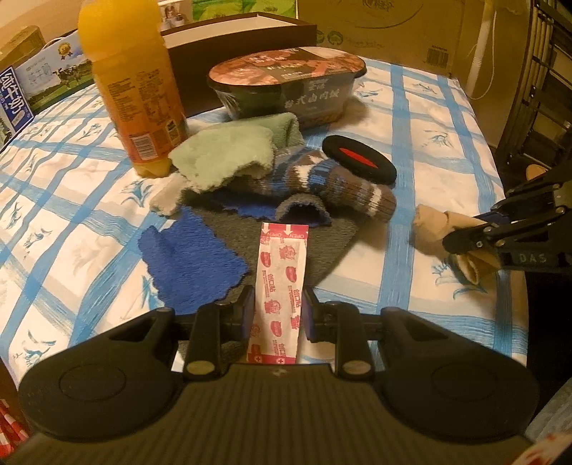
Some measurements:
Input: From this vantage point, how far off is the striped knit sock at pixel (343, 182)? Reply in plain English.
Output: Its depth is about 19.2 centimeters.
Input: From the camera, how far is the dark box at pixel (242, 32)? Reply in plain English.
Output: 30.9 centimeters from the camera.
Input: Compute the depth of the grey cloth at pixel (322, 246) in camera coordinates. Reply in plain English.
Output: 20.6 centimeters from the camera.
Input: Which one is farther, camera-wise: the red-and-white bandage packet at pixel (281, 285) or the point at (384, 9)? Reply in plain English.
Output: It would be the point at (384, 9).
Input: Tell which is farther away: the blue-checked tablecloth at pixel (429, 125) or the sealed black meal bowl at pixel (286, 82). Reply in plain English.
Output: The blue-checked tablecloth is farther.
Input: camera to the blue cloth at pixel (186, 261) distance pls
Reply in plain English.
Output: Close to 20.6 centimeters.
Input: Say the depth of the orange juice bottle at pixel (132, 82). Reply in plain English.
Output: 20.4 centimeters, roughly.
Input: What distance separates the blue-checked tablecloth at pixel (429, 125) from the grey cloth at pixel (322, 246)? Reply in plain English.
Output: Just about 30.7 centimeters.
